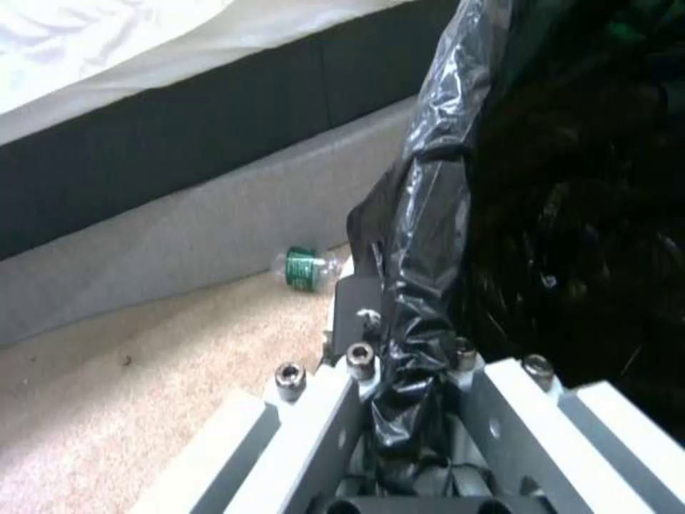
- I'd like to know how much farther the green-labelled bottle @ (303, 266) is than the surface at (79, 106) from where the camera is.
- 0.180 m
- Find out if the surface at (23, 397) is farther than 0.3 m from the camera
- Yes
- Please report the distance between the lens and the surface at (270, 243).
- 0.657 m
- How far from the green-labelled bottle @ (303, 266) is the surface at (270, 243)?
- 0.088 m
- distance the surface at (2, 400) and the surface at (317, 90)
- 0.648 m
